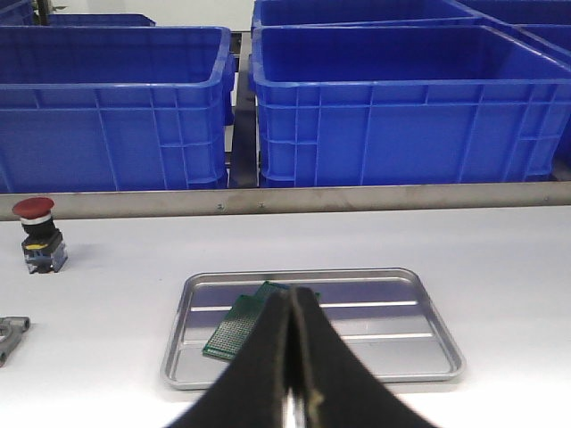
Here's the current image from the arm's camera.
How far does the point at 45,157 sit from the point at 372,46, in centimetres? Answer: 54.4 centimetres
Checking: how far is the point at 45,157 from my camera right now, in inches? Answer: It's about 22.0 inches away.
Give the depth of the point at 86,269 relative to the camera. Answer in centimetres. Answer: It's roughly 47.6 centimetres from the lens.
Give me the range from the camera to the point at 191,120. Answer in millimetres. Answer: Depth: 536 millimetres.
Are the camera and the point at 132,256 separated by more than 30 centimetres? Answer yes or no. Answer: Yes.
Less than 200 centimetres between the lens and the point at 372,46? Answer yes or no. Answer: Yes.
